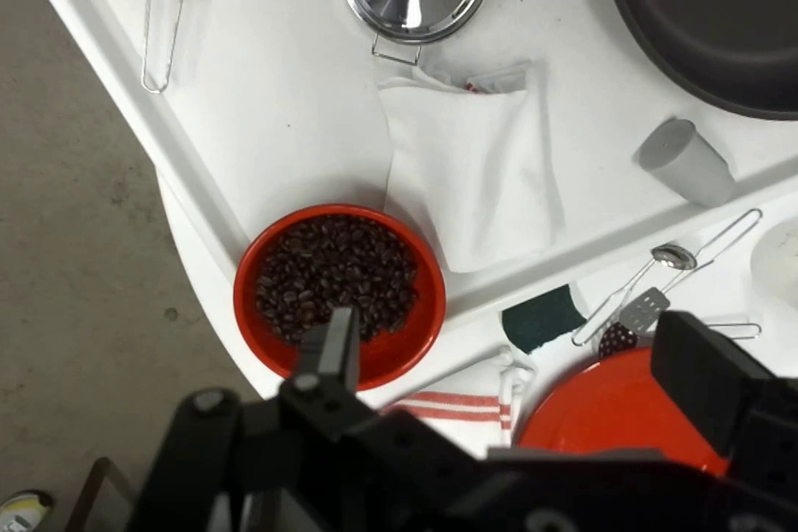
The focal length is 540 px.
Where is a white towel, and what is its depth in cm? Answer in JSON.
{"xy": [471, 182], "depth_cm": 44.7}
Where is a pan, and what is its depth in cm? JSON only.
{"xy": [770, 58], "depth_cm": 40.8}
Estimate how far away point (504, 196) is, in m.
0.453
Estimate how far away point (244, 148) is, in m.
0.431
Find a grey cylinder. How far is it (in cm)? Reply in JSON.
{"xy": [677, 156], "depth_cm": 40.0}
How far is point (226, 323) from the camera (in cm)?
49.4
